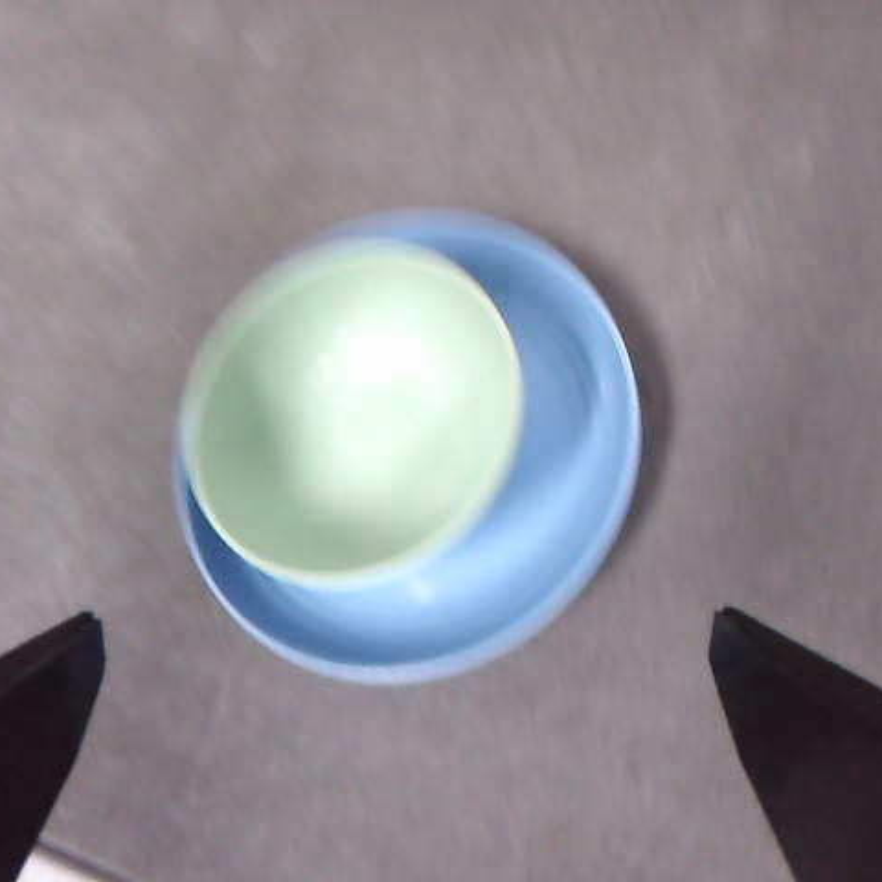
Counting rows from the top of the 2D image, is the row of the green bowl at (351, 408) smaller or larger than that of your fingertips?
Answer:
The row number is smaller for the green bowl at (351, 408).
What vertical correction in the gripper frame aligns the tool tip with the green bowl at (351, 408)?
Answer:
The TCP, moving up or down in gripper coordinates to center on the green bowl at (351, 408), needs to go 4.8 cm down.
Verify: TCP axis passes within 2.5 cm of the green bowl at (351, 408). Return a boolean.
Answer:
False
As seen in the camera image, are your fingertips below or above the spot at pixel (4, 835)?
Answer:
The fingertips appear above the spot at pixel (4, 835) in the camera image.
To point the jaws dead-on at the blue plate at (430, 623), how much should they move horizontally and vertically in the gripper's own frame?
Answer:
You'd move 1.0 cm to the right and 12.0 cm down.
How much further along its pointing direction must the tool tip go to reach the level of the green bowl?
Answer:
Around 24.1 cm forward.
